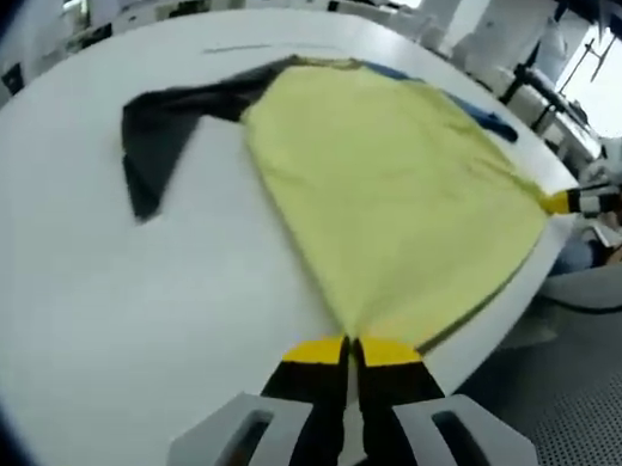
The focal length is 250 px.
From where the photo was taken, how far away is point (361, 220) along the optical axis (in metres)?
0.184

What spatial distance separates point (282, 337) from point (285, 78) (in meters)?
0.301

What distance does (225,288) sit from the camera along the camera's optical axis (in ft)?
0.495

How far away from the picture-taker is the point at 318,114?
0.842ft

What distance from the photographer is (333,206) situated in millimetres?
190

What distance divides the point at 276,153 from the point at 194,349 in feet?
0.545

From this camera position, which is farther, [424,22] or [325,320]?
[424,22]

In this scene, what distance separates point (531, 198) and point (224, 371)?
1.338ft

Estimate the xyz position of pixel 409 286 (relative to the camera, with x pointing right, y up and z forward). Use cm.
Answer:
(6.5, -3.6, 15.9)

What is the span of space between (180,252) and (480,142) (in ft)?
1.309

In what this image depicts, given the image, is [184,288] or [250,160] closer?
[184,288]

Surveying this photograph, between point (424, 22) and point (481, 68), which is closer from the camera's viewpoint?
point (424, 22)

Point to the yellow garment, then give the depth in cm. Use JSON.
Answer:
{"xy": [388, 188], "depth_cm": 20.7}

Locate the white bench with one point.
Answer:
[101, 307]

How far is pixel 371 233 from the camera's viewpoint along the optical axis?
0.178 m

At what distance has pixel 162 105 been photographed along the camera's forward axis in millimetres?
219

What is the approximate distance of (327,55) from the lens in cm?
40.6

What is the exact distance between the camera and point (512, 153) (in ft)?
1.085

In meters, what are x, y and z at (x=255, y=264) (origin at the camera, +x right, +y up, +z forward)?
(-0.036, -0.020, 0.163)
